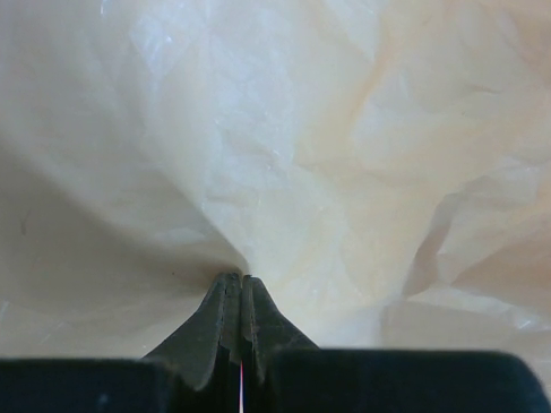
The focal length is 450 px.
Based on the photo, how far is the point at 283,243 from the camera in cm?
15.0

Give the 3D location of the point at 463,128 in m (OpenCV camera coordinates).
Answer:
(0.068, -0.028, 0.168)

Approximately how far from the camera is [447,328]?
18.5 cm

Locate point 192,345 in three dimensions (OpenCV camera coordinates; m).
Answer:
(-0.016, 0.027, 0.083)

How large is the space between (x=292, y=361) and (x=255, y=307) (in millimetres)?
75

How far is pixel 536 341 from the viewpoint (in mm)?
199

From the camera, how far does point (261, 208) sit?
141 mm

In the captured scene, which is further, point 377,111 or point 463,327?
point 463,327

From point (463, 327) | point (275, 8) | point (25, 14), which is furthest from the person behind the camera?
point (463, 327)

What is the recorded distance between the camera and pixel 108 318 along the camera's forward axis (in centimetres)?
13.1

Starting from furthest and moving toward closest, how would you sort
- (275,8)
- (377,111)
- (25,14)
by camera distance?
(377,111) > (275,8) > (25,14)

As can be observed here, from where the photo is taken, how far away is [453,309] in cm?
18.5

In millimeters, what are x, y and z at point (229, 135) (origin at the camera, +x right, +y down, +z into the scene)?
(-14, -21, 130)

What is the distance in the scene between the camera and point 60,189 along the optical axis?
113mm

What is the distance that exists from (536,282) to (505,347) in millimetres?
32

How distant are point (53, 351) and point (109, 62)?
84mm

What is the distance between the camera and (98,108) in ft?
0.368

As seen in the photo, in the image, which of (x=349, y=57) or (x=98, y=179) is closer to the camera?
(x=98, y=179)

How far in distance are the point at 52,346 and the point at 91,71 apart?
0.079 m

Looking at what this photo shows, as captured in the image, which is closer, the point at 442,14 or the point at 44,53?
the point at 44,53

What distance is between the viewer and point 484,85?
16.6 cm

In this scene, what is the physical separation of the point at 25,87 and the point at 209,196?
56 millimetres

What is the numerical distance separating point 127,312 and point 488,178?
0.467 ft
